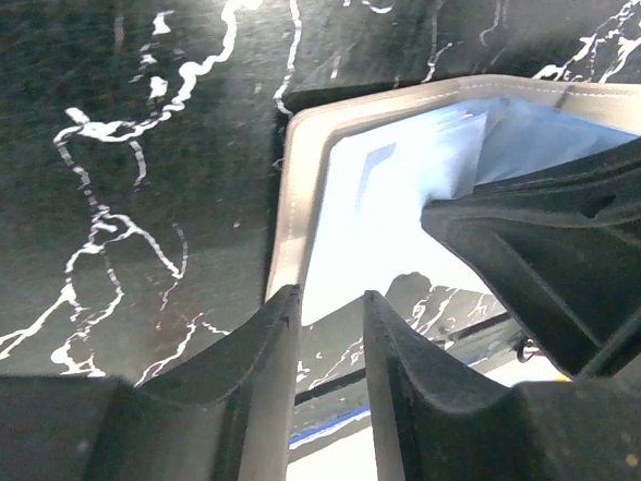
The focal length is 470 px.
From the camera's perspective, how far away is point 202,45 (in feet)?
0.332

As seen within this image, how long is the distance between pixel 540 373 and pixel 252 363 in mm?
546

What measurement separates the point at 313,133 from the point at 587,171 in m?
0.078

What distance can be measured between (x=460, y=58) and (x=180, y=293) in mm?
118

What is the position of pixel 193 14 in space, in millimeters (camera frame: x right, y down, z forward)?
(-26, -46, 96)

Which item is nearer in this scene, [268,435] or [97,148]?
[268,435]

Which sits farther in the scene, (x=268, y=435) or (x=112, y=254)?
(x=112, y=254)

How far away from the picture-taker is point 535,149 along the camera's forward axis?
167mm

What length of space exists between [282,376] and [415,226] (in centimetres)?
10.4

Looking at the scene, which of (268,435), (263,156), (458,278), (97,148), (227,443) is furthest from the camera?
(458,278)

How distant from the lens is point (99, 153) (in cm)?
10.9

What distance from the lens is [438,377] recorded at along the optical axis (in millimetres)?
77

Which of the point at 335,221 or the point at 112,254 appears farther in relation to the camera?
the point at 335,221

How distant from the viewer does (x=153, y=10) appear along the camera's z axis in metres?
0.092

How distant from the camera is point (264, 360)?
87 mm

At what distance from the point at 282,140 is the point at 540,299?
0.325ft

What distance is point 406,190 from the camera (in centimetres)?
16.9

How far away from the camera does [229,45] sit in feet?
0.340

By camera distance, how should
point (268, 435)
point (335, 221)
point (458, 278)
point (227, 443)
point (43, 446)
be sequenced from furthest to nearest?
point (458, 278) → point (335, 221) → point (268, 435) → point (227, 443) → point (43, 446)

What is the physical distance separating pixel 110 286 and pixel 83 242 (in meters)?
0.022

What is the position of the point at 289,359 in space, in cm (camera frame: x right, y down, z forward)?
(-0.8, 3.0, 11.9)

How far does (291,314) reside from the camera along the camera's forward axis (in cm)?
12.6

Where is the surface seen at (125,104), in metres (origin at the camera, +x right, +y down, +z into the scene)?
(-0.042, -0.030, 0.104)
